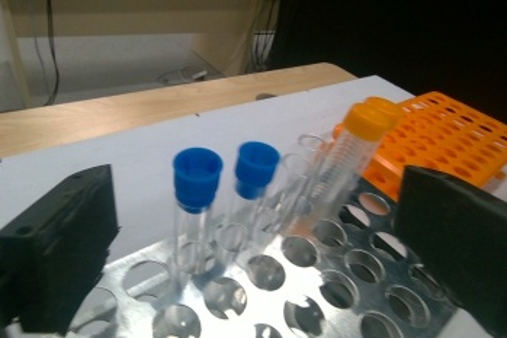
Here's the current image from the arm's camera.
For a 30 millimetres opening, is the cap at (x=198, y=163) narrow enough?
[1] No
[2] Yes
2
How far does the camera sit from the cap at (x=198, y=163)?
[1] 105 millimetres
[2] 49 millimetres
1
